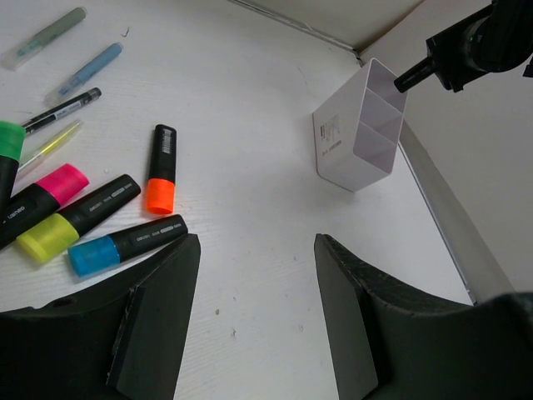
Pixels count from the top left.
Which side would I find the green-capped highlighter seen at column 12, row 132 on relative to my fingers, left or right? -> left
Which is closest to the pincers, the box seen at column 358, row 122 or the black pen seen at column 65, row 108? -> the black pen
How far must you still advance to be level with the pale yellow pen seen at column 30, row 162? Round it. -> ~12 centimetres
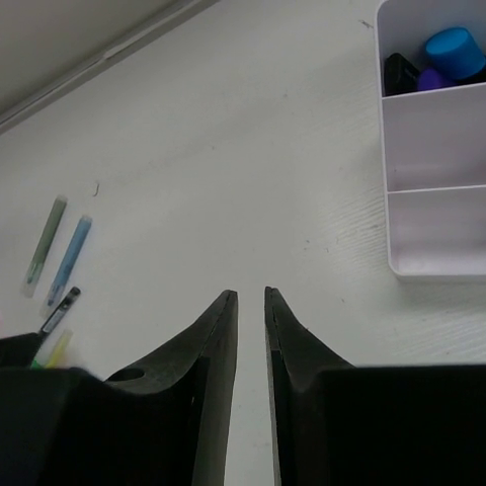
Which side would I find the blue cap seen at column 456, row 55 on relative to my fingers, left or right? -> right
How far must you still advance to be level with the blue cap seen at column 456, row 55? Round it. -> ~15 centimetres
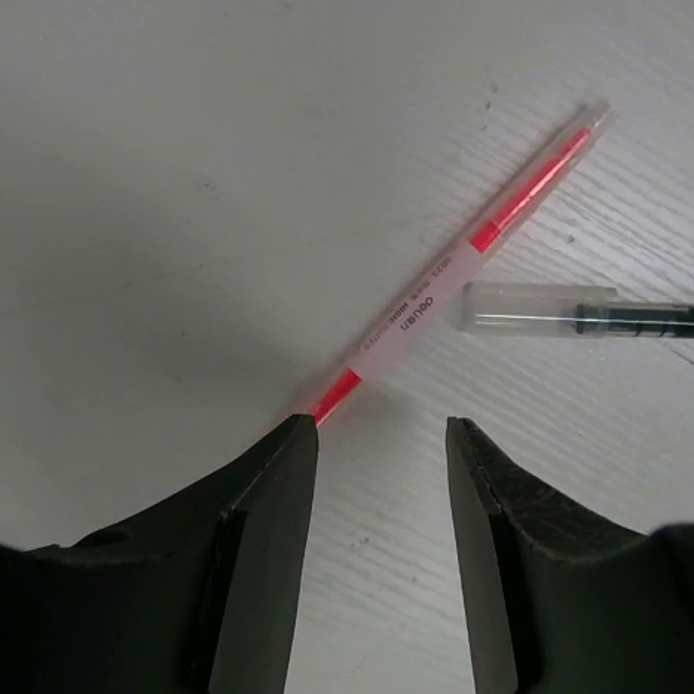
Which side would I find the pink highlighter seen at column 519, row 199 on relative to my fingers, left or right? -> right
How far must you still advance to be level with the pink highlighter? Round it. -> ~6 centimetres
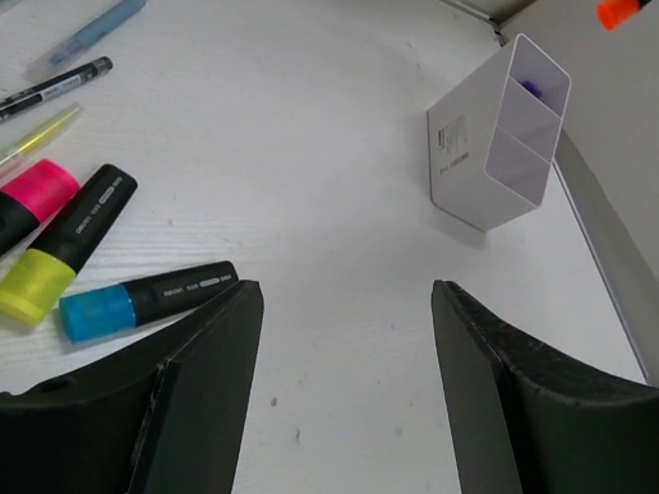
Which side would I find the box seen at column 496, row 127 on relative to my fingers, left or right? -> right
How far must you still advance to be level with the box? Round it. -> ~31 centimetres
